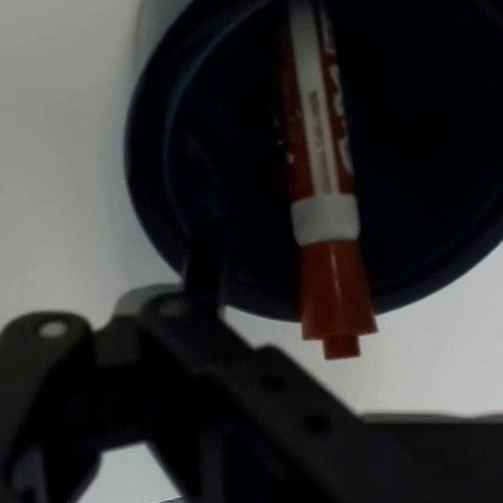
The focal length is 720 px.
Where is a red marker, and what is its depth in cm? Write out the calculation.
Location: (337, 304)
Endpoints: (288, 178), (351, 169)
Apparent span = √((351 - 288)² + (178 - 169)²) = 64 px
True span ≈ 1.6 cm
Depth = focal length · true span / apparent span = 720 · 1.6 / 64 = 18.0 cm
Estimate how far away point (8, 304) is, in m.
0.286
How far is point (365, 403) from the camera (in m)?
0.343
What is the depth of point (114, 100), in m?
0.246
